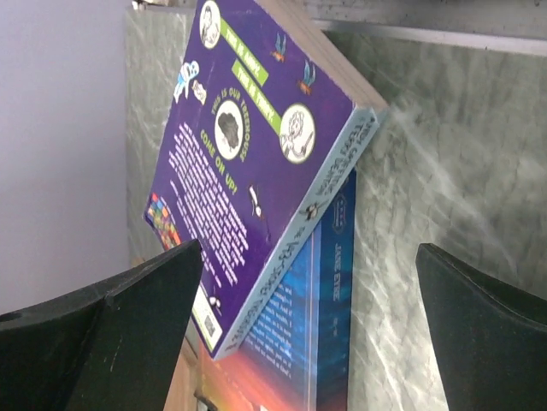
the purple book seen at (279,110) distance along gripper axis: 5.0cm
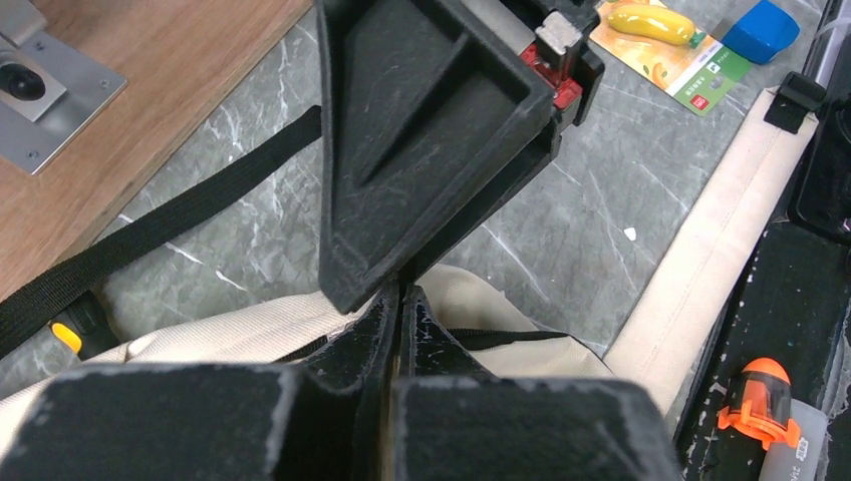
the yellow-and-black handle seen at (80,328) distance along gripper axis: 4.5cm
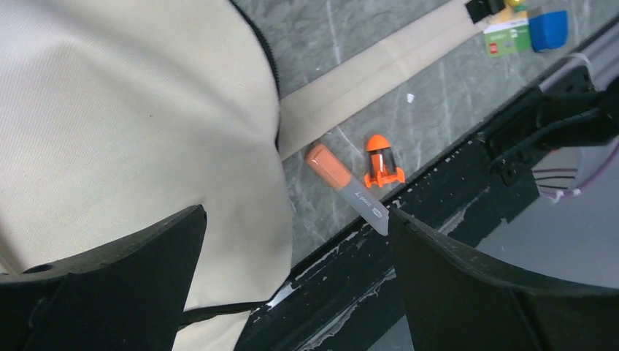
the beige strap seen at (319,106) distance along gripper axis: 16.2cm
